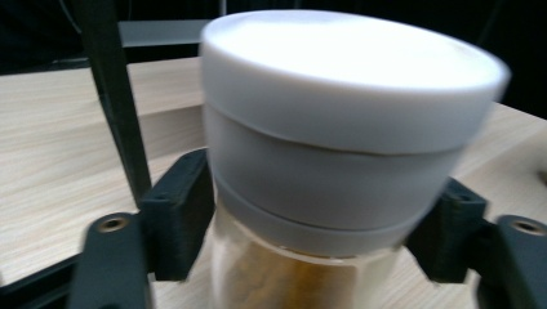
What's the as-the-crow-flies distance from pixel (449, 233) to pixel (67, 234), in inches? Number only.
7.0
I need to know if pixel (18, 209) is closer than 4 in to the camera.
No
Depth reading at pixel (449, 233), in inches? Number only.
2.7
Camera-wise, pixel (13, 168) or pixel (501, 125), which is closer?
pixel (13, 168)
